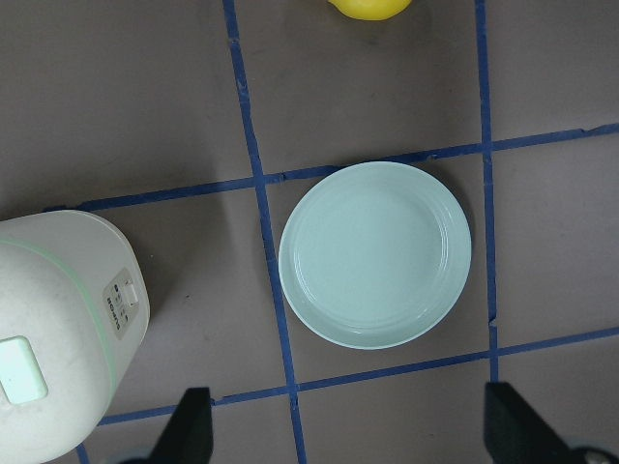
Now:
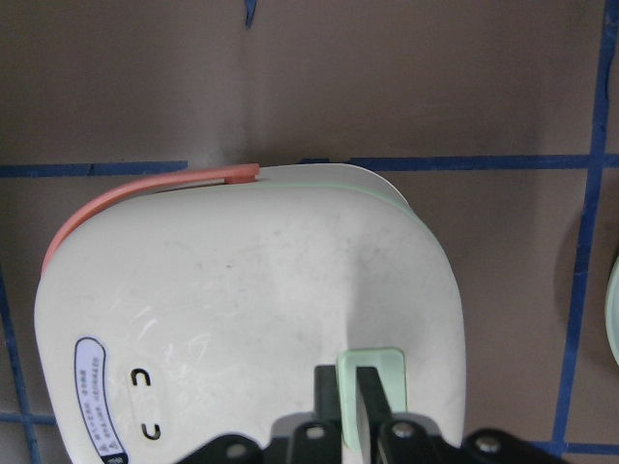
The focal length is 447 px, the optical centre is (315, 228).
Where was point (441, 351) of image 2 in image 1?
[54, 332]
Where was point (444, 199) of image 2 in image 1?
[160, 222]
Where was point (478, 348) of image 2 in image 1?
[214, 326]
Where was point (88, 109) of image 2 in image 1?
out of view
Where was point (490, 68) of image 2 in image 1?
[168, 125]
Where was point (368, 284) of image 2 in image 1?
out of view
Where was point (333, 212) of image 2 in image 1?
out of view
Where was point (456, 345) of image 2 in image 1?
[65, 327]
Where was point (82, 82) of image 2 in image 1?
out of view
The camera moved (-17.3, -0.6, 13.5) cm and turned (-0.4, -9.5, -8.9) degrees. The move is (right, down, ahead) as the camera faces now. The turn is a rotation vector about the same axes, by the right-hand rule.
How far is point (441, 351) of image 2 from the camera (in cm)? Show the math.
In image 1: (54, 332)
Lens distortion: small
Without the rotation = (54, 332) rotated by (0.4, 9.5, 8.9) degrees = (134, 288)
Parallax in x = 134 − 441 = -307 px
Pixels from centre = 134 − 315 = -181 px
Depth = (focal length × move right − pixels from centre × move ahead) ÷ parallax = (447 × (-17.3) − (-181) × 13.5) ÷ (-307) = (-7733.1 − (-2443.5)) ÷ (-307) = -5289.6 ÷ (-307) = 17.2 cm
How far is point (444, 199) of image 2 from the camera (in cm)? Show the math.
In image 1: (160, 222)
Lens distortion: small
Without the rotation = (160, 222) rotated by (0.4, 9.5, 8.9) degrees = (242, 202)
Parallax in x = 242 − 444 = -202 px
Pixels from centre = 242 − 315 = -73 px
Depth = (focal length × move right − pixels from centre × move ahead) ÷ parallax = (447 × (-17.3) − (-73) × 13.5) ÷ (-202) = (-7733.1 − (-985.5)) ÷ (-202) = -6747.6 ÷ (-202) = 33.4 cm
